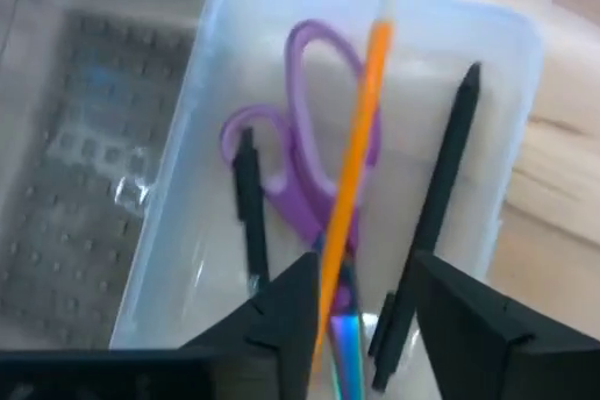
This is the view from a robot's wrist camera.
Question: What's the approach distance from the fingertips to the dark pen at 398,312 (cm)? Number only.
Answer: 4.1

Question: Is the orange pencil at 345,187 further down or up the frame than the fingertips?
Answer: up

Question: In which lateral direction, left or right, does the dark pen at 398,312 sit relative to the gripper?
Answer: right

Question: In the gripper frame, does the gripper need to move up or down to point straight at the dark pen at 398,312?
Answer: down

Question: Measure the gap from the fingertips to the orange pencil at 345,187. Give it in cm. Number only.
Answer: 5.3

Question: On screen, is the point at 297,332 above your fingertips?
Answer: no

